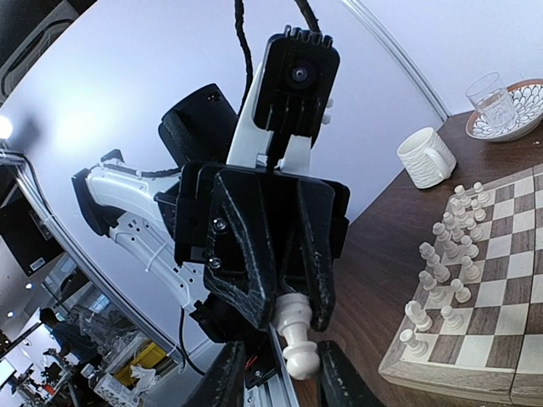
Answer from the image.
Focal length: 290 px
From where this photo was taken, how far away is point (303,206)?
12.8 cm
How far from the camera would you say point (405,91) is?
72.8 cm
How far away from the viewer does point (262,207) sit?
12.0 cm
